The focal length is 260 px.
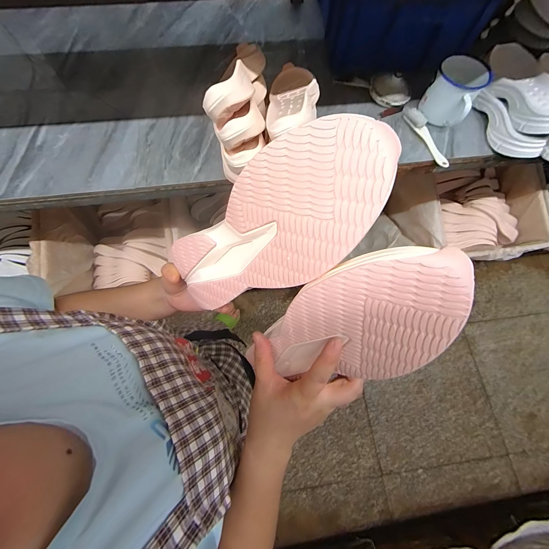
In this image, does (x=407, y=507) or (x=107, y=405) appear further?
(x=407, y=507)

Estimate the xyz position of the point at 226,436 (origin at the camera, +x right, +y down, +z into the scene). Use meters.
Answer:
(-0.053, 0.177, 0.282)

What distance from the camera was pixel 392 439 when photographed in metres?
1.211

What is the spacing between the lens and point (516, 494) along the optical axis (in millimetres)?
1096

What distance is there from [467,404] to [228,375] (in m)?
1.340

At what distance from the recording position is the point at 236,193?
8.11 inches

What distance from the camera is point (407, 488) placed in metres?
1.151

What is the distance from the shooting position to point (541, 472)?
110.7 cm

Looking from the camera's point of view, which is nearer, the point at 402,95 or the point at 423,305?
the point at 423,305

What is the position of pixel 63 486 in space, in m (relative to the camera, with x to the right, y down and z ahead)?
(-0.135, 0.135, 0.165)

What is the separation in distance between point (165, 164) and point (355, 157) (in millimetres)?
512

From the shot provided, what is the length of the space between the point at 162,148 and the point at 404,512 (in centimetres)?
162.0

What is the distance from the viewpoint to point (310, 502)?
1.127 m

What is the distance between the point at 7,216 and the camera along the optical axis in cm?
108.2

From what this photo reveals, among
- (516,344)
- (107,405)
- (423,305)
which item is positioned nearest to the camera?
(423,305)

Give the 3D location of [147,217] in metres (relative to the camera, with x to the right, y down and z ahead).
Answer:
(-0.631, -0.281, 1.282)

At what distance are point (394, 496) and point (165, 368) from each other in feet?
4.567

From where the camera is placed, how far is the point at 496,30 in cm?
68.9

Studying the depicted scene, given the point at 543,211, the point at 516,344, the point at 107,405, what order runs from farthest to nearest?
the point at 516,344
the point at 543,211
the point at 107,405

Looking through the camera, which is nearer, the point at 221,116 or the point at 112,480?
the point at 112,480

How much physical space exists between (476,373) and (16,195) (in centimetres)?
186.5

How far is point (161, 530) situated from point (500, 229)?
1.473 m

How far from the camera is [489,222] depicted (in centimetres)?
107.1
